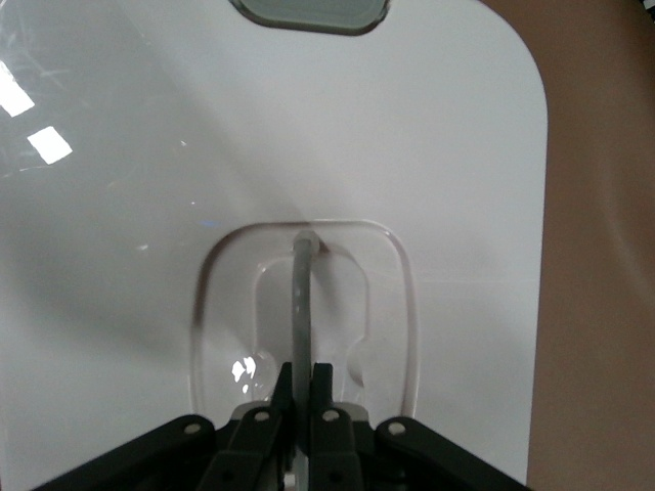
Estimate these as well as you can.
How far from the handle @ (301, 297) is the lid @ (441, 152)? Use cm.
approx. 8.3 cm
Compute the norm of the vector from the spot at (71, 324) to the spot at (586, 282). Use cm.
approx. 53.3 cm
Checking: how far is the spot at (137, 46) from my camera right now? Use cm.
approx. 14.4 cm
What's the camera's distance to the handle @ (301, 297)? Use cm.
approx. 15.2 cm
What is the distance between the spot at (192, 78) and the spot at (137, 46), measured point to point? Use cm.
approx. 2.2 cm
